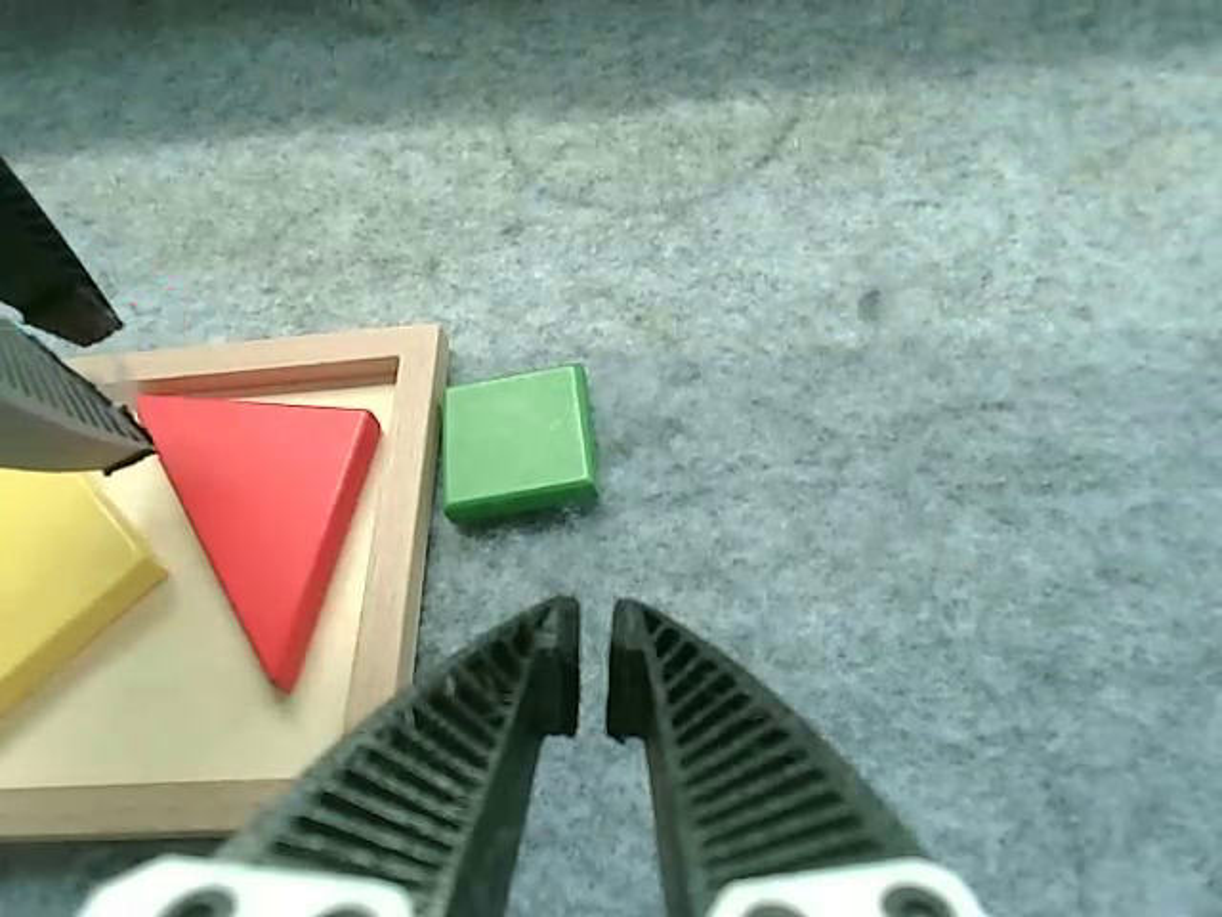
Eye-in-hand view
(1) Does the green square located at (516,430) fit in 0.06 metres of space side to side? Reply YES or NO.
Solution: YES
